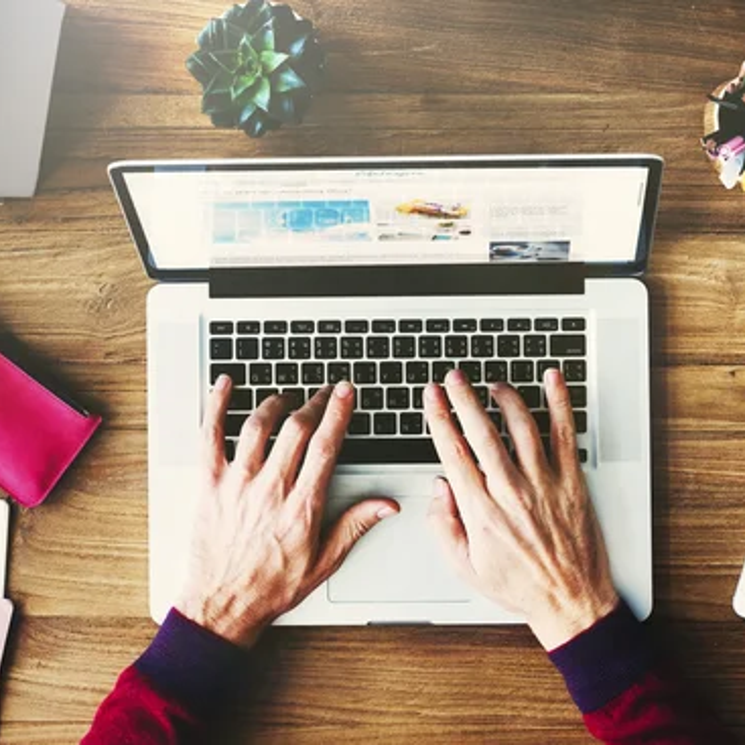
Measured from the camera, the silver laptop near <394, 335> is 107.9 cm away.
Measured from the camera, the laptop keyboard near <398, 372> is 108.0 cm away.
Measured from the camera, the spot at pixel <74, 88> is 111.9 cm away.
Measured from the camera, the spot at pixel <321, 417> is 107.4 cm away.
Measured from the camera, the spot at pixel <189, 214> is 104.3 cm away.
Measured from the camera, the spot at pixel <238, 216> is 104.2 cm away.
